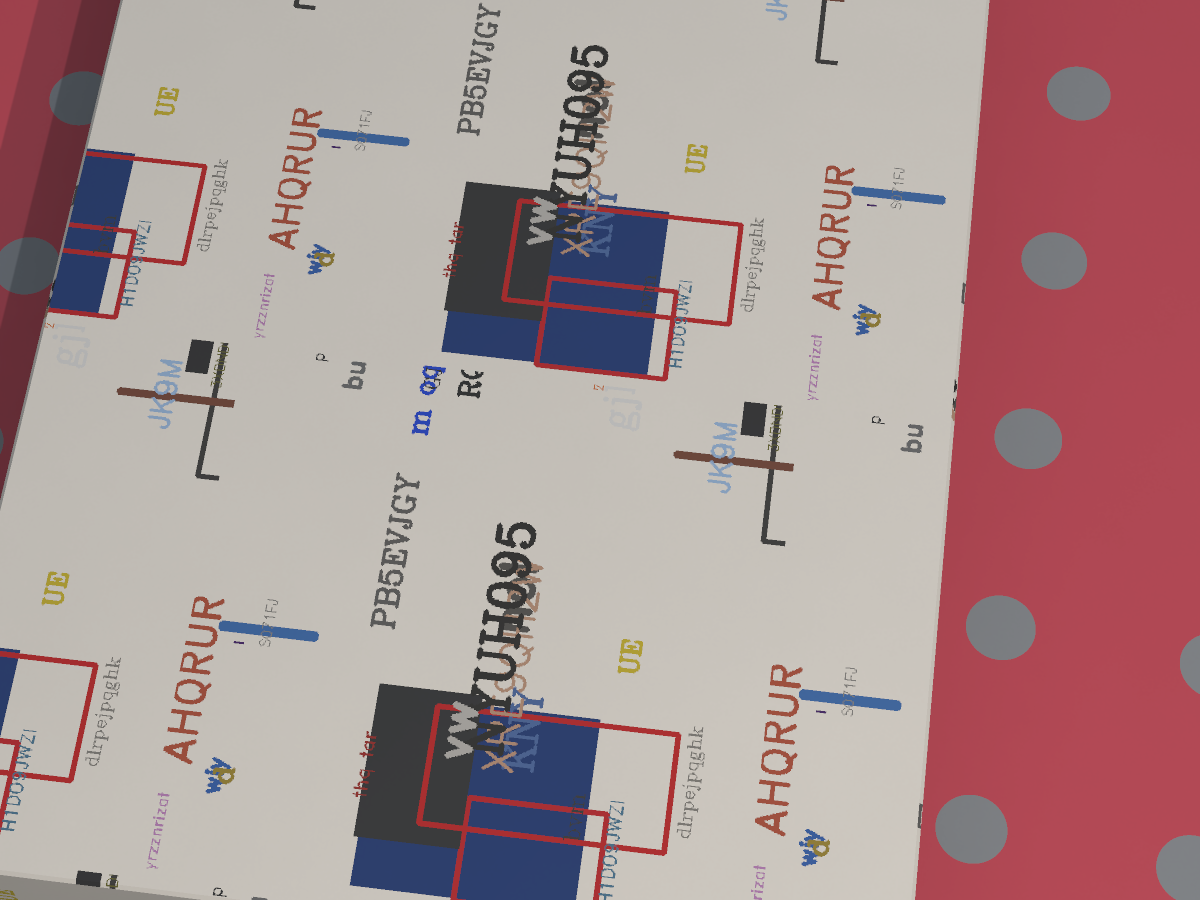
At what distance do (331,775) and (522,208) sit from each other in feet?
0.47

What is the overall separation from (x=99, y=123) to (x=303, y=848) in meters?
0.18

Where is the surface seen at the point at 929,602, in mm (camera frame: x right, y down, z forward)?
(71, 33, 620)

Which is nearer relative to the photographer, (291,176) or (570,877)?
(570,877)

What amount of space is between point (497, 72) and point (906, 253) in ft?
0.35

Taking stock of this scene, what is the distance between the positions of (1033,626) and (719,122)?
14.0cm

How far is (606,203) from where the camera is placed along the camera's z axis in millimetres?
663

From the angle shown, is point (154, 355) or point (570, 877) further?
point (154, 355)

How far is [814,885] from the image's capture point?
59.2 centimetres

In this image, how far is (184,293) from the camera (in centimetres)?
65.3

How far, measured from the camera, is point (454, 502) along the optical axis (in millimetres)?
630

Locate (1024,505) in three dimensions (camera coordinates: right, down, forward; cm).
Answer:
(10.2, 1.3, 69.4)

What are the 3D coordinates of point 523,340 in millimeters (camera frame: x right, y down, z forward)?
(-17, -25, 648)

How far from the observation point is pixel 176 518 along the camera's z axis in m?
0.63

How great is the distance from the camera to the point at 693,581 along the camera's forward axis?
622 mm

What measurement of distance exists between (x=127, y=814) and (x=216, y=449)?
0.281ft

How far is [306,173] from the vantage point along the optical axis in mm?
667

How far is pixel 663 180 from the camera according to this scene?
66.6 cm

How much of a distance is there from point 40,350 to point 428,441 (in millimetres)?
91

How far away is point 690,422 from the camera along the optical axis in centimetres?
63.9

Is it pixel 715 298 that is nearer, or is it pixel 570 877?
pixel 570 877
